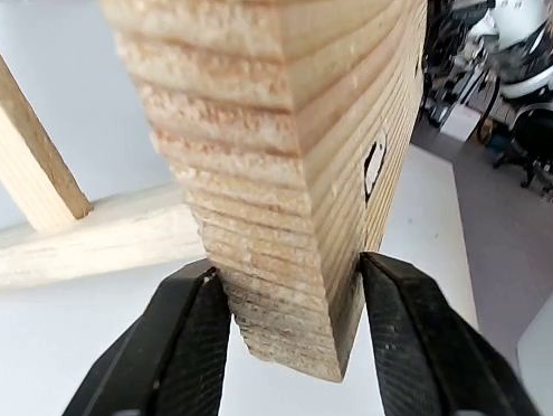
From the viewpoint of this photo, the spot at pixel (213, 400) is 73 mm away.
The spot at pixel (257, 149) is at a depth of 62 mm.
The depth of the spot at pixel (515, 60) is 362 mm.
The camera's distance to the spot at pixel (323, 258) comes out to 73 mm.
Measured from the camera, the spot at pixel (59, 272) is 160 mm away.
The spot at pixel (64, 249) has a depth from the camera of 155 mm.
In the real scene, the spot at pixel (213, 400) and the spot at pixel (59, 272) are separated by 123 mm, point to point.
